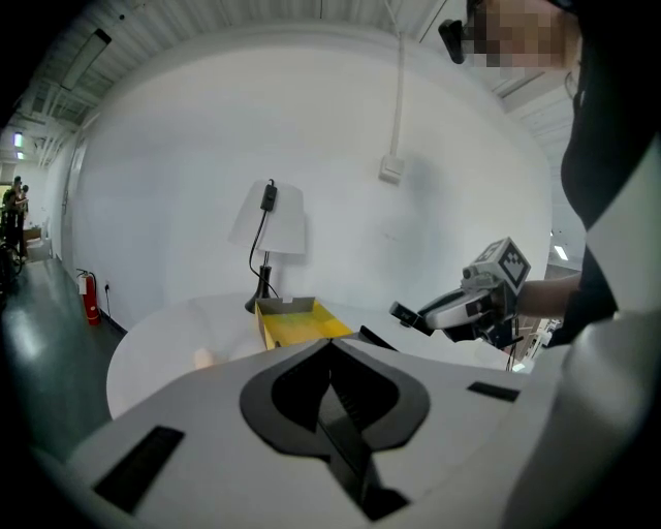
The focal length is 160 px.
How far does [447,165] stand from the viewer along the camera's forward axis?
1.859 ft

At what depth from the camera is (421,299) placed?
0.664 metres

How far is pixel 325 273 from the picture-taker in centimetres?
61.5

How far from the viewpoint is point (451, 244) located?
0.631m

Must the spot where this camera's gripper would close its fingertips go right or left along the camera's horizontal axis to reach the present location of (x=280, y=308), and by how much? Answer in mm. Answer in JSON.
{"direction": "left", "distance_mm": 154}

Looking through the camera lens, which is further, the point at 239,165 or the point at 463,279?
the point at 239,165

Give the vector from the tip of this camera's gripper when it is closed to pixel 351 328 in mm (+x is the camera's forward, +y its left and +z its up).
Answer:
(362, -63, -151)

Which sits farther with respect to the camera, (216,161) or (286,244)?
(216,161)

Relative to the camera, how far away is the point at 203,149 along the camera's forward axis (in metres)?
0.487

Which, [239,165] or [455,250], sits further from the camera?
[455,250]

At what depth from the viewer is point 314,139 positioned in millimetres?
523

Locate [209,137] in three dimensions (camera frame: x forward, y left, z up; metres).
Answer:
(0.479, 0.537, 0.564)

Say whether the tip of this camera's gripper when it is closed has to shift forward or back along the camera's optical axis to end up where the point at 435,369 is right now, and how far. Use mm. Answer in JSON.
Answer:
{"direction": "back", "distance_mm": 55}

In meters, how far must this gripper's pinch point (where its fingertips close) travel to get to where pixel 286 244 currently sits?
0.294

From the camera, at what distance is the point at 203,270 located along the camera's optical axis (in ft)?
1.888

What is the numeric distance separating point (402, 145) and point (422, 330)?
2.373 ft

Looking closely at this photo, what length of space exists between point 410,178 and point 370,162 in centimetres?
18.6

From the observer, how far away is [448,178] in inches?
22.74

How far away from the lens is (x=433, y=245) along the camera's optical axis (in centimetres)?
62.5

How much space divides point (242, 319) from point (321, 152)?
0.641 metres

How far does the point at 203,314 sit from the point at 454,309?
53.4 cm

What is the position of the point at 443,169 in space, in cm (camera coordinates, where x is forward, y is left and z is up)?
(57.0, -53.6, 44.0)

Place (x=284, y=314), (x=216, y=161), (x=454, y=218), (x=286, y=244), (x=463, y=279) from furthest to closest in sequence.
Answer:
(x=454, y=218) → (x=216, y=161) → (x=284, y=314) → (x=286, y=244) → (x=463, y=279)

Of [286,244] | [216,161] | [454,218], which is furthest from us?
[454,218]

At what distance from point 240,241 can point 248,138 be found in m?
0.513

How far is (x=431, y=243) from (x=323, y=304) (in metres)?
0.539

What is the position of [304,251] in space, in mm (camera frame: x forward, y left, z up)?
(426, 69, 34)
